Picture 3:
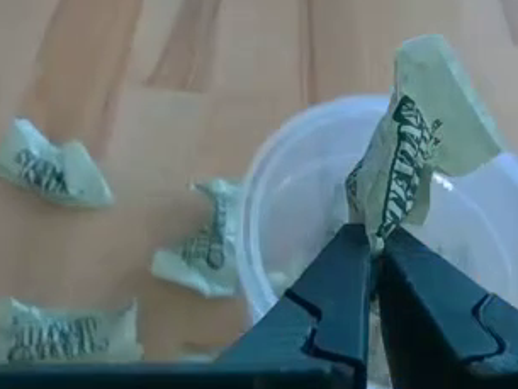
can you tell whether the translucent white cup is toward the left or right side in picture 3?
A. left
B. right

B

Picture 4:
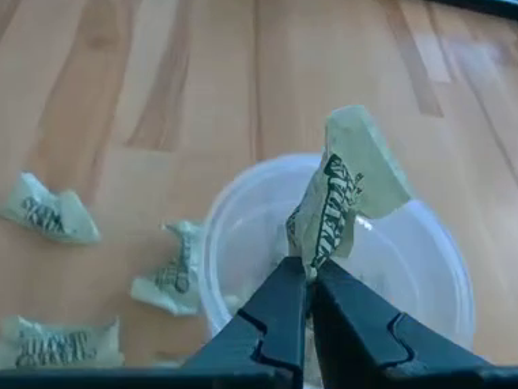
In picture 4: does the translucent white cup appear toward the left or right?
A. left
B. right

B

